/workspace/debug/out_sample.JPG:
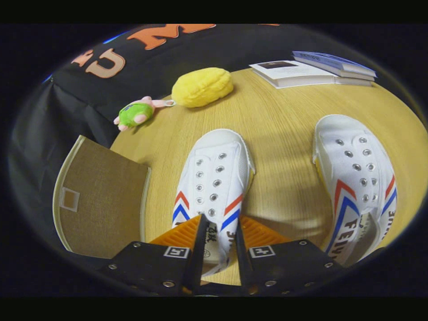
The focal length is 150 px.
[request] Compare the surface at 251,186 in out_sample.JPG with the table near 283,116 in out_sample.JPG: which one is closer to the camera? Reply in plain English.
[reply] the surface at 251,186 in out_sample.JPG
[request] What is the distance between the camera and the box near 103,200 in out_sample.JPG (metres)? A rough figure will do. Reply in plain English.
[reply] Roughly 0.17 meters.
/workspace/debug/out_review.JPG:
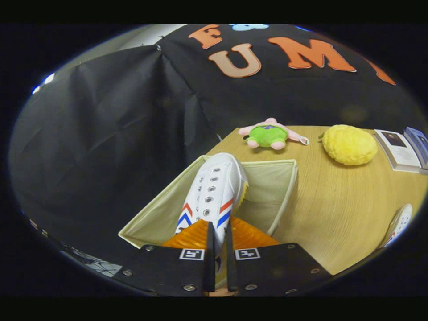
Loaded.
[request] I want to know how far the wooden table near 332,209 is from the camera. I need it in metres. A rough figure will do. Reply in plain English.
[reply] That's 0.21 meters.
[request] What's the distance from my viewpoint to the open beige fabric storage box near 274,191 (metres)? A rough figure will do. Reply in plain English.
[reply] Roughly 0.24 meters.
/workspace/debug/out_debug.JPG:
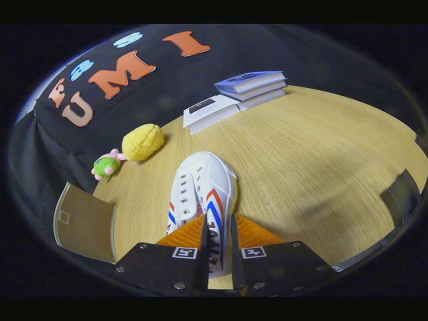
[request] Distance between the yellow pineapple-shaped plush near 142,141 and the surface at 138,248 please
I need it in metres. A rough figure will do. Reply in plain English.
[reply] Around 0.35 meters, point to point.
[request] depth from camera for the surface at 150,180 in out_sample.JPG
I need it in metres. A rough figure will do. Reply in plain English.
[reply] Close to 0.27 meters.
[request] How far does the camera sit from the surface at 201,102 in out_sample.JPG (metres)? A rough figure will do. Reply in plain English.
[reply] Approximately 0.28 meters.
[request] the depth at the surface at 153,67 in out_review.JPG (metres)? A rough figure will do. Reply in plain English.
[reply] Somewhere near 0.68 meters.
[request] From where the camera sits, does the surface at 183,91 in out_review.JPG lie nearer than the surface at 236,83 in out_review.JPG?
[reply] nope
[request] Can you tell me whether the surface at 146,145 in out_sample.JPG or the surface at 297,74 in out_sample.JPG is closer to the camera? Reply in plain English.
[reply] That would be the surface at 297,74 in out_sample.JPG.
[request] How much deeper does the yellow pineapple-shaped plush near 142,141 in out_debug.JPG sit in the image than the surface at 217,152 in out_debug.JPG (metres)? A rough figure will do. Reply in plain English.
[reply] The yellow pineapple-shaped plush near 142,141 in out_debug.JPG sits 0.10 meters further back.
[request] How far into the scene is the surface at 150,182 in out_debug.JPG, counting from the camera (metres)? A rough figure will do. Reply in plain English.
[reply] Approximately 0.31 meters.
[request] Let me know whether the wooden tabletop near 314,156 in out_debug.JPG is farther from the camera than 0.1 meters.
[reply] yep
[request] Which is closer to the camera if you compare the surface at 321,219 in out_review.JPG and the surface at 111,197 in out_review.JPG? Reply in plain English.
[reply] The surface at 321,219 in out_review.JPG, by the look of it.
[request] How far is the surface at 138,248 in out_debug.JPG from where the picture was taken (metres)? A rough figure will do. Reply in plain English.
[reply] The depth is 0.07 meters.
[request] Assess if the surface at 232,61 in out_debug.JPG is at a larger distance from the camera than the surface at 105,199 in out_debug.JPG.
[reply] yep
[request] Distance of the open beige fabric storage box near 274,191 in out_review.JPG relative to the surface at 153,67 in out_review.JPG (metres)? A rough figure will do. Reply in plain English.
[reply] About 1.00 meters.
